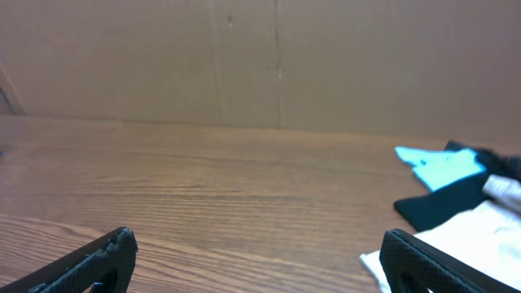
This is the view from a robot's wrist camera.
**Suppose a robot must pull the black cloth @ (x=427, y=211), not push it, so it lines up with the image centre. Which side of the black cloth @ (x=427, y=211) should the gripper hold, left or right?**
left

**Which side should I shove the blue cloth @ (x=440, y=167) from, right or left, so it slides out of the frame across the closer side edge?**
left

